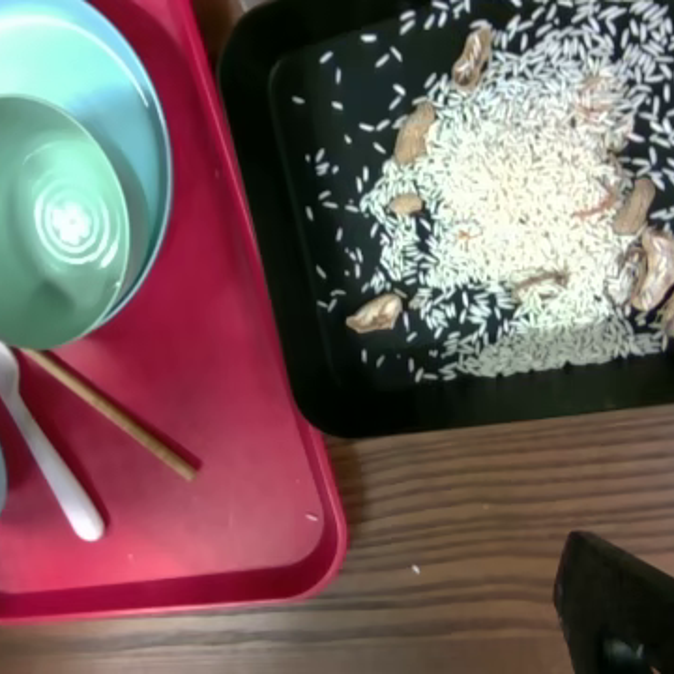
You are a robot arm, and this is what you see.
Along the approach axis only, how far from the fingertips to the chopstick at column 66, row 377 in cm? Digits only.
23.8

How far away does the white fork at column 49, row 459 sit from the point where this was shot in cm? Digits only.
37.0

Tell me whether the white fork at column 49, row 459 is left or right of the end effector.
left

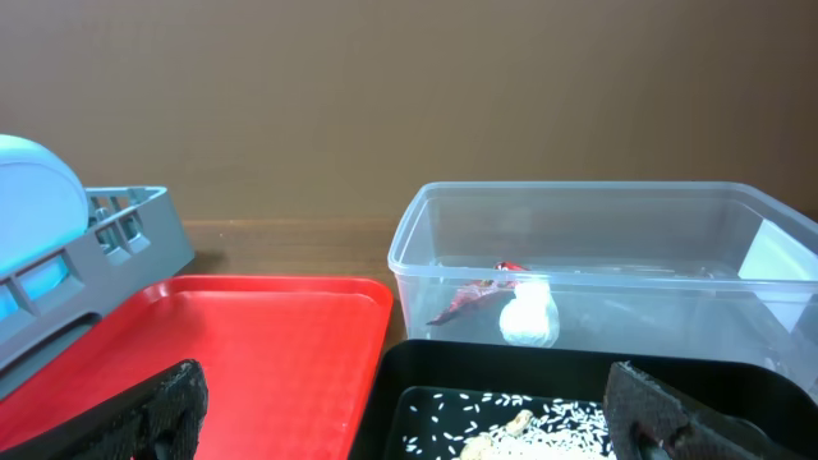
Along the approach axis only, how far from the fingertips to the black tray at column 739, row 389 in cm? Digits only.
13.8

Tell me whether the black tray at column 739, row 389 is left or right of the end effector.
right

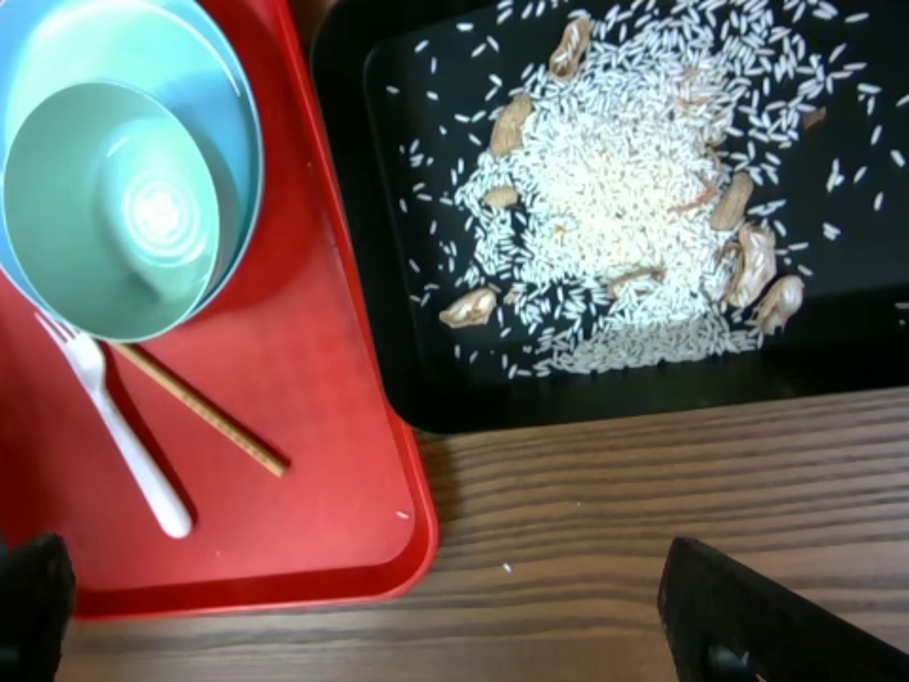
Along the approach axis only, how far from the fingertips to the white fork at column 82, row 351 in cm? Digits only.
25.4

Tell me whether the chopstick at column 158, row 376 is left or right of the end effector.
left

